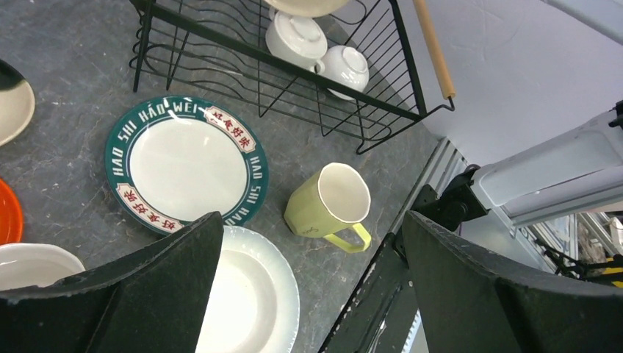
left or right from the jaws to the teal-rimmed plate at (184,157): left
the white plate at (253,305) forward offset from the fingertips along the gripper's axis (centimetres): 4.5
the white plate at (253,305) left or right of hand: left
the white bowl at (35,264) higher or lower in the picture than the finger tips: lower
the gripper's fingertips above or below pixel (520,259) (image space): above
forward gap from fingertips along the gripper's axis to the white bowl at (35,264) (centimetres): 1.9
